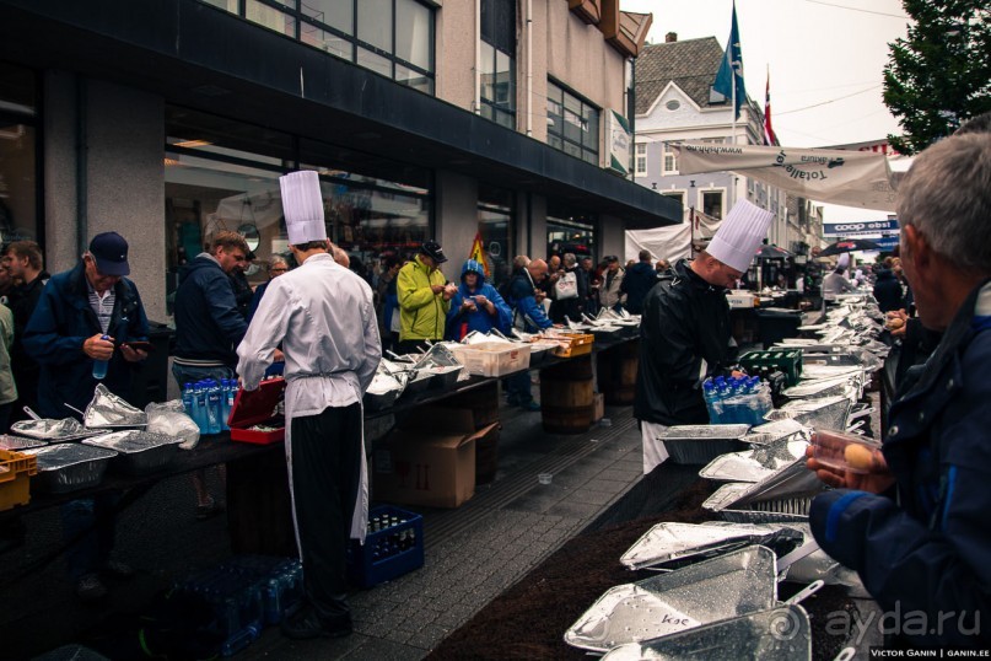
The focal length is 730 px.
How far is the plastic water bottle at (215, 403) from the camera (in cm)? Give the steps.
Edges: (214, 380), (214, 433)
Physical size ≈ 29.9 cm
Size in pixels = 433 − 380 = 53 px
Distance = focal length × physical size / size in pixels = 730 × 29.9 / 53 = 411.8 cm
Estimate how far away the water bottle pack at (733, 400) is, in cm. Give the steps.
Edges: (704, 401), (772, 401)
Physical size ≈ 34.9 cm
Size in pixels = 772 − 704 = 68 px
Distance = focal length × physical size / size in pixels = 730 × 34.9 / 68 = 374.7 cm
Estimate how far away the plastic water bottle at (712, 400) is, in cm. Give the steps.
Edges: (714, 376), (712, 424)
Physical size ≈ 24.6 cm
Size in pixels = √((714 − 712)² + (424 − 376)²) = 48 px
Distance = focal length × physical size / size in pixels = 730 × 24.6 / 48 = 374.1 cm
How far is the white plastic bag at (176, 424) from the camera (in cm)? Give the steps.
Edges: (145, 408), (200, 437)
Physical size ≈ 31.4 cm
Size in pixels = √((200 − 145)² + (437 − 408)²) = 62 px
Distance = focal length × physical size / size in pixels = 730 × 31.4 / 62 = 369.7 cm
